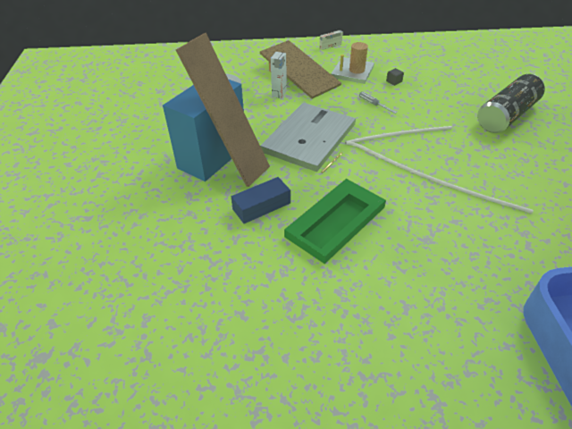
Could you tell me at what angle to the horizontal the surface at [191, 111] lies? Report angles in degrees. 1°
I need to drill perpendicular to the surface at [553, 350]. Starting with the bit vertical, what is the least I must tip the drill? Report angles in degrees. 90°
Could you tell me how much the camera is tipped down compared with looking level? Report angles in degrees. 46°
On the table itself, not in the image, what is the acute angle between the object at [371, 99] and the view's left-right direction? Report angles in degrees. 50°
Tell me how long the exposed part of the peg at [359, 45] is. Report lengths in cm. 4.8 centimetres
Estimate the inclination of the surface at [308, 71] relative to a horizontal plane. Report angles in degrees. 10°
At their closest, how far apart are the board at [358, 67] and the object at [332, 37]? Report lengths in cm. 5.8 centimetres
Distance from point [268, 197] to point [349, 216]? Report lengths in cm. 11.2 centimetres
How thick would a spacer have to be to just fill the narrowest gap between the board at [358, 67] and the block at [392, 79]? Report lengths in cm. 3.5 centimetres
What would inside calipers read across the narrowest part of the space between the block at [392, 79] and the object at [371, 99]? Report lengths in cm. 6.8 centimetres
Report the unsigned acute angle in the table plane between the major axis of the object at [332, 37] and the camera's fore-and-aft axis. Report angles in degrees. 61°
